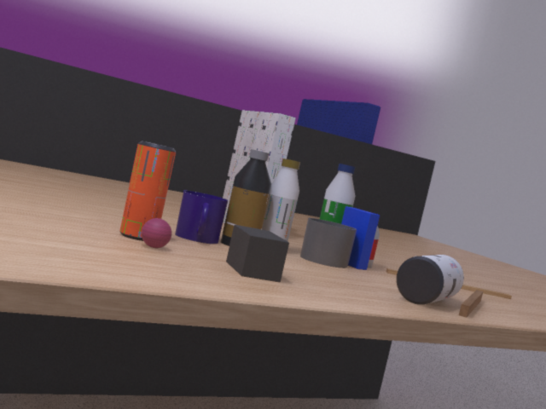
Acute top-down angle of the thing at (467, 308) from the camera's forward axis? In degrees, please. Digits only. 22
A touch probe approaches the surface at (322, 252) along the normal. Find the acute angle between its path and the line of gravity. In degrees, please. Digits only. 89
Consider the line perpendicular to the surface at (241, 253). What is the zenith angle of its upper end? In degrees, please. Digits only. 89
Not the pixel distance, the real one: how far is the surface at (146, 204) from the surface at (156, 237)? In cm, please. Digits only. 6.6
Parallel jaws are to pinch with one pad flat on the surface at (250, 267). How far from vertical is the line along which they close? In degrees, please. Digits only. 90
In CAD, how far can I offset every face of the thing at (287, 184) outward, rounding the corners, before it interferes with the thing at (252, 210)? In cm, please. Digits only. 1.1
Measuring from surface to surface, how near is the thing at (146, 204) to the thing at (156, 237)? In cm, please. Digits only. 1.7
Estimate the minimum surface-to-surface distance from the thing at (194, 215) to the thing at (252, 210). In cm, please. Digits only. 0.5
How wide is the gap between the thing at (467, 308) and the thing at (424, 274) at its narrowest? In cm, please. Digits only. 1.6
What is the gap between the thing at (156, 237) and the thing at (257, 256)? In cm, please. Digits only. 7.8
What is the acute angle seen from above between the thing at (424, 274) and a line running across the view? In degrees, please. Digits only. 60
